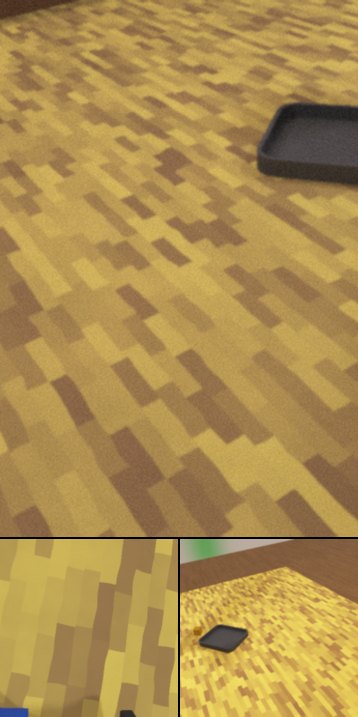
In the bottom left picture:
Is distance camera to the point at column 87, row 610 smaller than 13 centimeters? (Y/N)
N

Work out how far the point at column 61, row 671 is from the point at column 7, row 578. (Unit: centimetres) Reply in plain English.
The distance from the point at column 61, row 671 to the point at column 7, row 578 is 6.1 centimeters.

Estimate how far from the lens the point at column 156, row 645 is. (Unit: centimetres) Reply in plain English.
In camera coordinates, the point at column 156, row 645 has a depth of 22.1 centimeters.

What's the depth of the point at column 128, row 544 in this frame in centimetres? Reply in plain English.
The photo places the point at column 128, row 544 at a depth of 23.1 centimeters.

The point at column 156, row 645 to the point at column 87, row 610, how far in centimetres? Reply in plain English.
The 3D distance between the point at column 156, row 645 and the point at column 87, row 610 comes to 4.7 centimeters.

